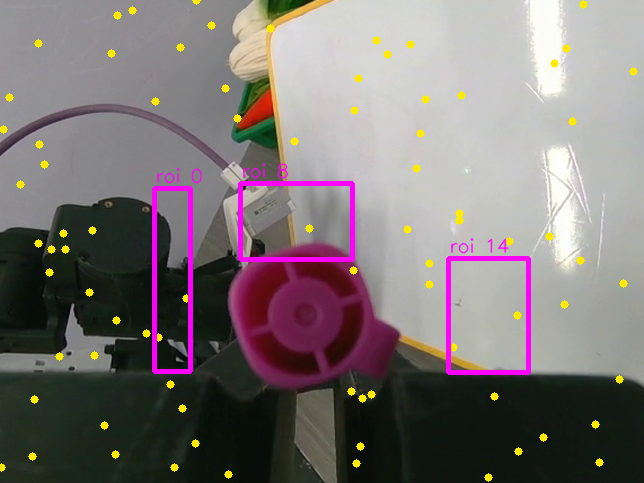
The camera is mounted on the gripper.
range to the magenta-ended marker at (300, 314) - 6.6 centimeters
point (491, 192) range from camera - 27.0 centimeters
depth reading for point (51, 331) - 28.9 centimeters
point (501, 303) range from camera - 28.4 centimeters
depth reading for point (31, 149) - 63.7 centimeters
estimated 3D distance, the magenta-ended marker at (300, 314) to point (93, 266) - 22.4 centimeters
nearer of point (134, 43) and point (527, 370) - point (527, 370)
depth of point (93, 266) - 25.0 centimeters
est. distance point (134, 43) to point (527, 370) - 67.7 centimeters
